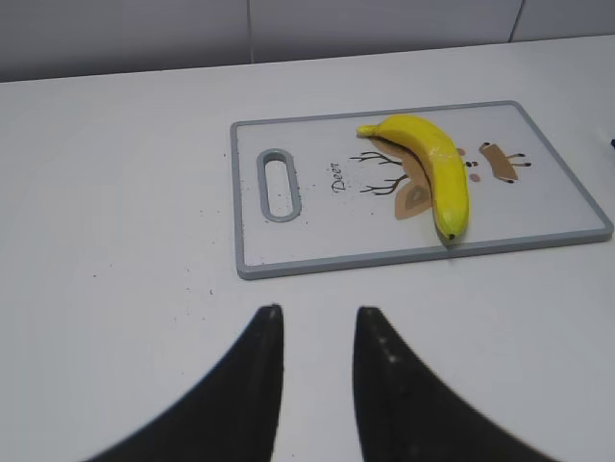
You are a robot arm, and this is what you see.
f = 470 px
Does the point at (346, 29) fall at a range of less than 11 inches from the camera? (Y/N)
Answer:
N
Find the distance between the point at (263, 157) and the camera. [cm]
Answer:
I'd estimate 52.3 centimetres.
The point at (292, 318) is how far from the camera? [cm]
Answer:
Its depth is about 39.5 centimetres.
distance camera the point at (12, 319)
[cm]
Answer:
About 39.1 centimetres from the camera.
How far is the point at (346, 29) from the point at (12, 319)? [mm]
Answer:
~552 millimetres
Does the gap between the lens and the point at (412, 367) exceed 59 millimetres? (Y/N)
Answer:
Y
